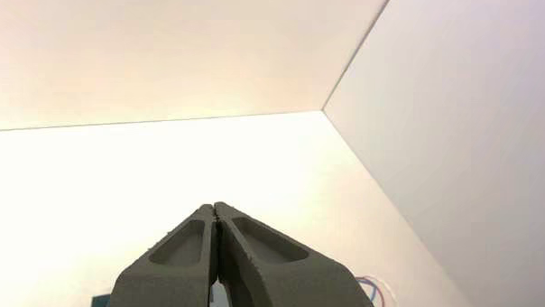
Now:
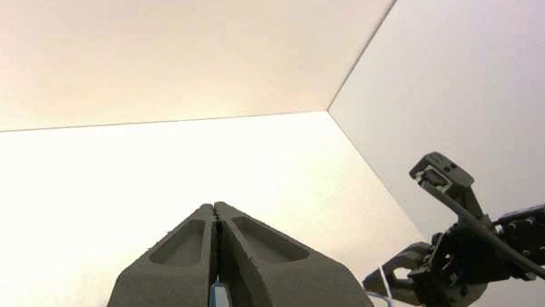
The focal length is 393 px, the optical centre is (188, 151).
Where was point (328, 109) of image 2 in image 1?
[324, 109]
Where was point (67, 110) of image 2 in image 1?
[70, 108]
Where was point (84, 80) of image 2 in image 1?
[86, 79]
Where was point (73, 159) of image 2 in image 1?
[76, 155]
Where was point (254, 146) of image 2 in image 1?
[251, 144]
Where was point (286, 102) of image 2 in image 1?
[283, 101]
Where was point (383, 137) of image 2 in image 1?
[377, 134]
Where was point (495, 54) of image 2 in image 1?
[483, 53]
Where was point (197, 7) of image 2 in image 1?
[195, 9]
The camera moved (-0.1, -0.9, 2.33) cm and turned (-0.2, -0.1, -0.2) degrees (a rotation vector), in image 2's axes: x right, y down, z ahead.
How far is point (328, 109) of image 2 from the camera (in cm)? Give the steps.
Same point in image 1: (324, 109)
Lens distortion: small
Corrected for the turn = (324, 109) rotated by (0.2, 0.1, 0.2) degrees = (325, 108)
Disparity in x = 325 − 328 = -3 px, too small to triangulate
Depth by eye ≈ 97.9 cm
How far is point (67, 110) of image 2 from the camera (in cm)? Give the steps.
Same point in image 1: (70, 108)
Lens distortion: small
Corrected for the turn = (70, 108) rotated by (0.2, 0.1, 0.2) degrees = (71, 106)
Disparity in x = 71 − 67 = 4 px, too small to triangulate
Depth by eye ≈ 68.8 cm
